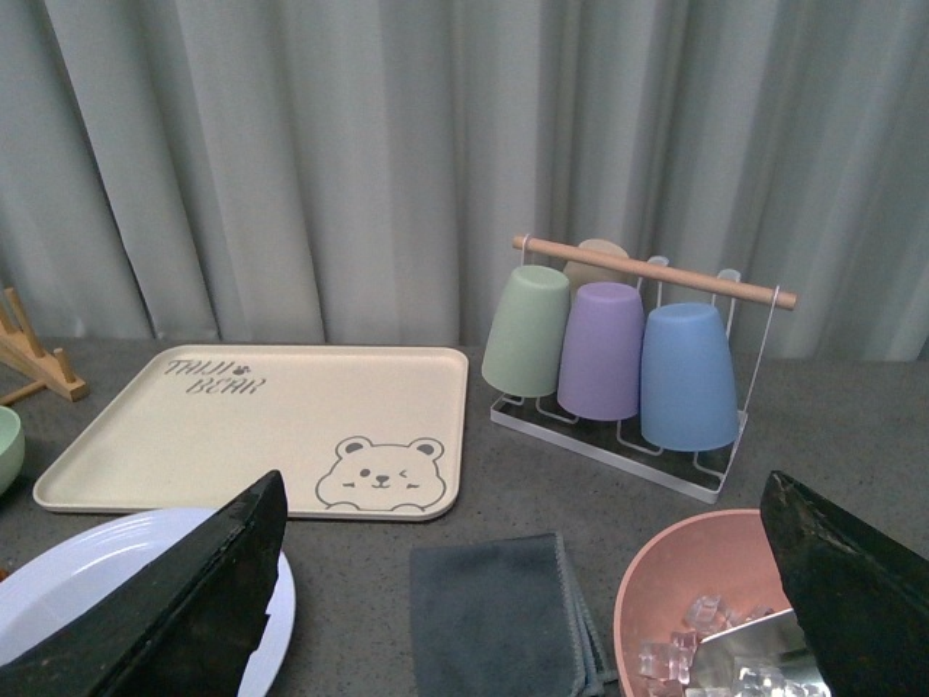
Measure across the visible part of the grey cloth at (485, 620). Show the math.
Physical size ≈ 12.2 cm
Edges: (411, 627), (589, 612)
Size in pixels = √((589 - 411)² + (627 - 612)²) = 179 px
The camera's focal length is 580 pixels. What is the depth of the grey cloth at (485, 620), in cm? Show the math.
Distance from the camera = focal length × physical size / size in pixels = 580 × 12.2 / 179 = 39.5 cm
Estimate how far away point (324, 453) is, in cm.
56.0
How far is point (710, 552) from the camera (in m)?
0.358
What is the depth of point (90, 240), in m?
0.688
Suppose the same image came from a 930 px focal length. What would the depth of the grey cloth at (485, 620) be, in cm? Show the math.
Distance from the camera = focal length × physical size / size in pixels = 930 × 12.2 / 179 = 63.4 cm
